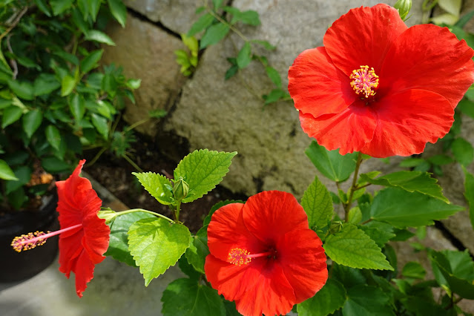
Between the green stem at x=353, y=184 and the hibiscus petal at x=409, y=122, how far is it in centimetres? 8.8 centimeters.
Checking: how far is the green leaf at x=409, y=208 from the flower center at x=36, y=239 in centimetres? 30.9 centimeters.
How long is the hibiscus petal at x=409, y=122 physically in centimetres? 6.6 centimeters.
Give the depth of the flower center at x=36, y=239 relative to the camera. Use centimetres. 39.6 centimeters.
please estimate depth for the hibiscus petal at x=409, y=122
Use centimetres. 35.8 centimeters.
